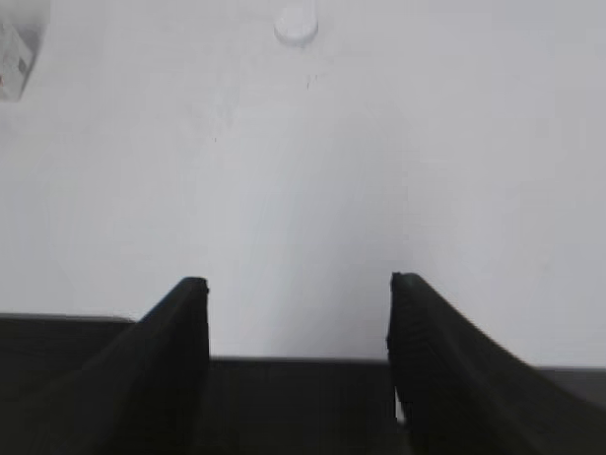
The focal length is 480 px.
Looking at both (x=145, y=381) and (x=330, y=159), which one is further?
(x=330, y=159)

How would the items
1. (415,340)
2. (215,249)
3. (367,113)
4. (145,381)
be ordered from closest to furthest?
(145,381) → (415,340) → (215,249) → (367,113)

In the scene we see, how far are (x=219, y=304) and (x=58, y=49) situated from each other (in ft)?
0.94

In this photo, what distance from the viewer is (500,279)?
13.74 inches

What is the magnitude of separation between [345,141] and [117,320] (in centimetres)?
21.9

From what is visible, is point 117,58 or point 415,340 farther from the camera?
point 117,58

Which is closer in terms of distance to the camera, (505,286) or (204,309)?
(204,309)

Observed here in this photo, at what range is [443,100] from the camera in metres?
0.41

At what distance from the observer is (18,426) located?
64mm

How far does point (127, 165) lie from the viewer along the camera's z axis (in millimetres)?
389

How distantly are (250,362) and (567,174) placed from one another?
282 mm

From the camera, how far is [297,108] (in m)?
0.41

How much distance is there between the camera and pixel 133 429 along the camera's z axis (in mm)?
71

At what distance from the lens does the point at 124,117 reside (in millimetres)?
407

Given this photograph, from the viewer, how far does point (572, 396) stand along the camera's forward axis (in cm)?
7.2

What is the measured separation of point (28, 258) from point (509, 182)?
36.8cm

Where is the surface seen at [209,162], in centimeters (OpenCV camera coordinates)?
(-7.6, -5.2, 39.0)

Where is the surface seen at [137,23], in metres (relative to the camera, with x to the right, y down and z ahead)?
(-0.154, -0.191, 0.448)

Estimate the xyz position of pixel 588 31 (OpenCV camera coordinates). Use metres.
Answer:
(0.262, -0.180, 0.439)

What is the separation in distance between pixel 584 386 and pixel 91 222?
36.3 centimetres

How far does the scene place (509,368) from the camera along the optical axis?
79 mm

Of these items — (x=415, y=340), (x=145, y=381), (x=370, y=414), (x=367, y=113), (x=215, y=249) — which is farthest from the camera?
(x=367, y=113)

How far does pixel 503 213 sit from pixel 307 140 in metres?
0.16
